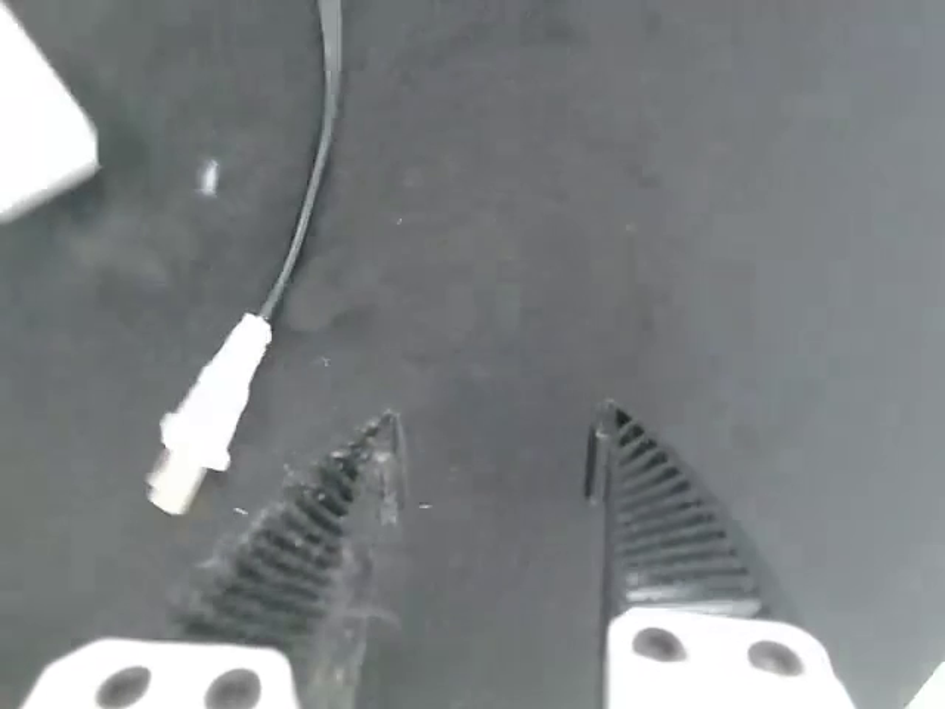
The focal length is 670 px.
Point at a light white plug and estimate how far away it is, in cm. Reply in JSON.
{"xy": [198, 432], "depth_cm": 18.6}
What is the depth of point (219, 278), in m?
0.181
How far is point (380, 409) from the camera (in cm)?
20.7
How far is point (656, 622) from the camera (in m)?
0.078
